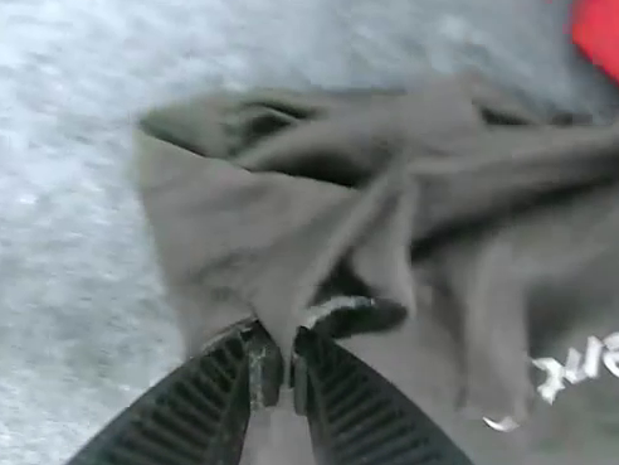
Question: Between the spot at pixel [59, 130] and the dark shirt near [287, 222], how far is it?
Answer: That's roughly 2.7 in.

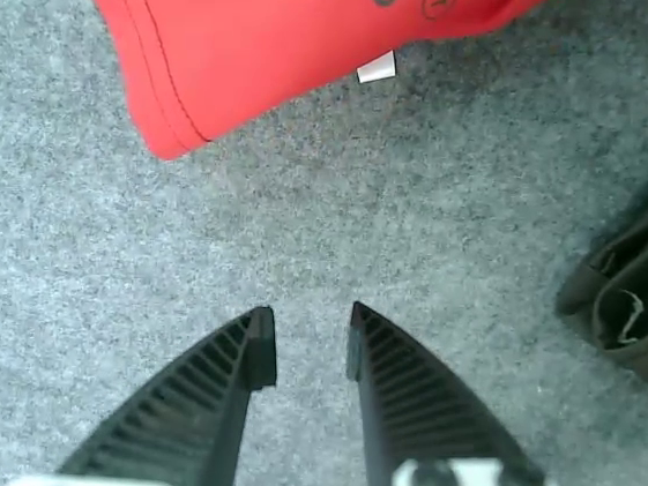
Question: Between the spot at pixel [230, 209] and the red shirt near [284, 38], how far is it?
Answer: That's roughly 3.4 in.

